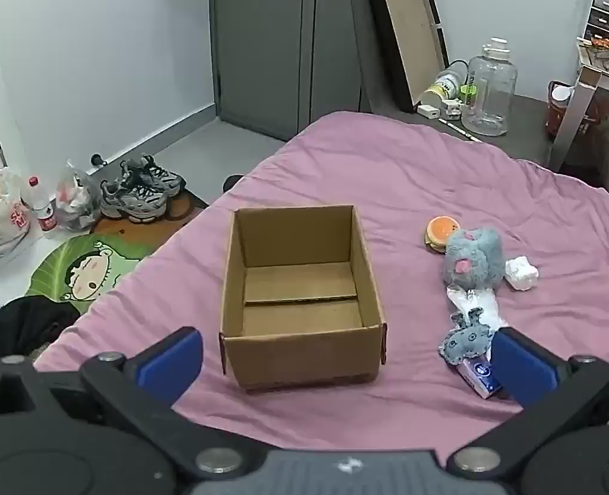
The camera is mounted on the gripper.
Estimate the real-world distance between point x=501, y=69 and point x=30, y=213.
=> Around 150.5 cm.
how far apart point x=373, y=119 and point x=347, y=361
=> Around 62.5 cm.
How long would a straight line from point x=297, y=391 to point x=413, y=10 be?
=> Around 107.9 cm.
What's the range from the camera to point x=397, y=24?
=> Around 100.2 cm.
